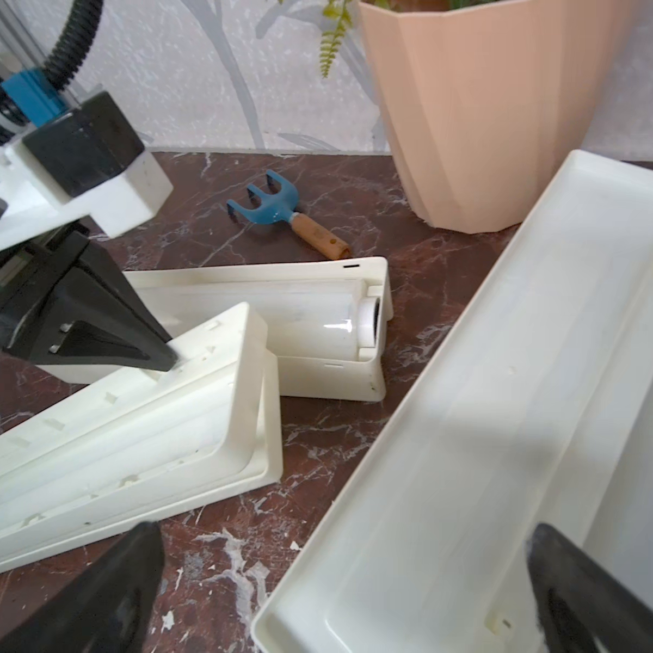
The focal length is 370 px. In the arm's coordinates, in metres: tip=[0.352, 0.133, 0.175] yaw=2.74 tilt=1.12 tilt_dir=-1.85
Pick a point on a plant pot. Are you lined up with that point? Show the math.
Plant pot: at (488, 75)
Where the gripper would land if lowered straight down: (391, 575)
Error right in the picture ≈ 0.090 m
Error up in the picture ≈ 0.245 m
Picture right, in the arm's axes = (cos(yaw), sin(yaw)) = (cos(2.74), sin(2.74)) = (-0.920, 0.391)
Picture up, in the arm's axes = (-sin(yaw), cos(yaw)) = (-0.391, -0.920)
Move = error right × picture right + error up × picture up = 0.090 × (-0.920, 0.391) + 0.245 × (-0.391, -0.920) = (-0.179, -0.190) m
Target = tip + move = (0.352, 0.133) + (-0.179, -0.190) = (0.173, -0.057) m
Length of the move = √((-0.179)² + (-0.190)²) = 0.261 m
Lined up (within 0.02 m)? 0.261 ≥ 0.02, so no
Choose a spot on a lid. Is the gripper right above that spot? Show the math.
Lid: at (151, 438)
Where the gripper would land if lowered straight down: (391, 575)
Error right in the picture ≈ -0.158 m
Error up in the picture ≈ 0.075 m
Picture right, in the arm's axes = (cos(yaw), sin(yaw)) = (cos(2.74), sin(2.74)) = (-0.920, 0.391)
Picture up, in the arm's axes = (-sin(yaw), cos(yaw)) = (-0.391, -0.920)
Move = error right × picture right + error up × picture up = -0.158 × (-0.920, 0.391) + 0.075 × (-0.391, -0.920) = (0.116, -0.131) m
Target = tip + move = (0.352, 0.133) + (0.116, -0.131) = (0.468, 0.002) m
Length of the move = √(0.116² + (-0.131)²) = 0.175 m
Lined up (within 0.02 m)? 0.175 ≥ 0.02, so no
